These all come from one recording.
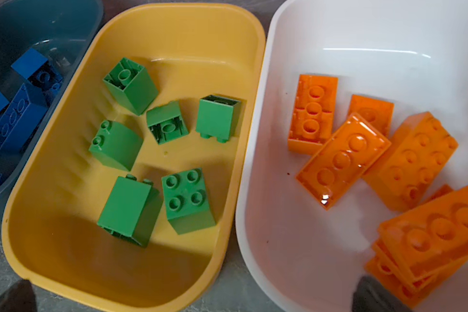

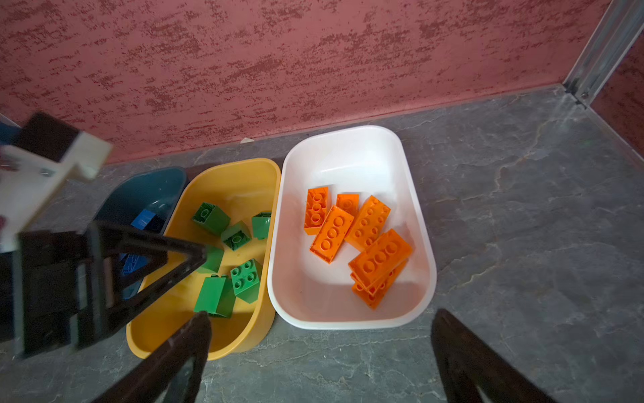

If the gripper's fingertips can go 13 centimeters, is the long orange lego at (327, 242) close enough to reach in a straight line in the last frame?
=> No.
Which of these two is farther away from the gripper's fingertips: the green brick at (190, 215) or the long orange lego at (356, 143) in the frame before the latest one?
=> The long orange lego.
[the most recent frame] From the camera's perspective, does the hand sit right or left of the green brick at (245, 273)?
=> Right.
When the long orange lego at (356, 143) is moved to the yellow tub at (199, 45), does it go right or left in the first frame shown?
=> Left.
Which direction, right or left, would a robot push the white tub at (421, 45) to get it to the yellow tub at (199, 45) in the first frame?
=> Left.
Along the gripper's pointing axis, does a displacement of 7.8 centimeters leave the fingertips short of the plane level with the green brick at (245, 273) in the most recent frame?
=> Yes.
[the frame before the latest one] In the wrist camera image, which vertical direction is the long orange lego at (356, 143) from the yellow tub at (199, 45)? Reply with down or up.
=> Down.
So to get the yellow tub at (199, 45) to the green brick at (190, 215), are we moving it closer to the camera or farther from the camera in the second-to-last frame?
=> Closer.
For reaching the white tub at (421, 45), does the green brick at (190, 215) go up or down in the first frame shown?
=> Up.
